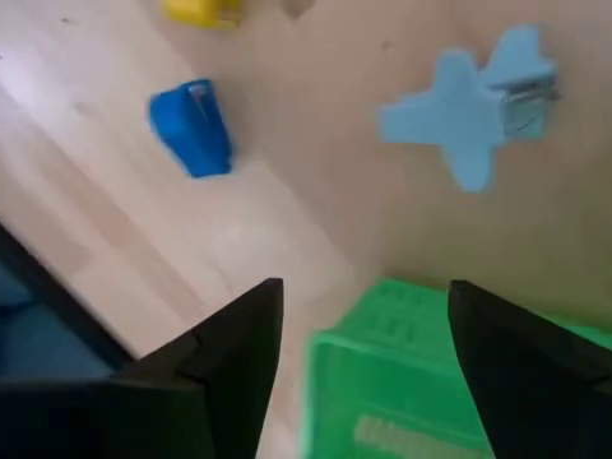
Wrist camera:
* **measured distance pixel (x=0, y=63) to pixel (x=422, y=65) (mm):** 201
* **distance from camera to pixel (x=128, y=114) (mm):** 195
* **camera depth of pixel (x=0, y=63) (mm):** 209
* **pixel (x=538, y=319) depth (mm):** 78
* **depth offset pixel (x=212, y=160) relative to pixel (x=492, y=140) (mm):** 71
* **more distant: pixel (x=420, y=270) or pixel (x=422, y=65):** pixel (x=420, y=270)
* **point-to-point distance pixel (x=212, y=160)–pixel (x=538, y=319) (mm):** 133
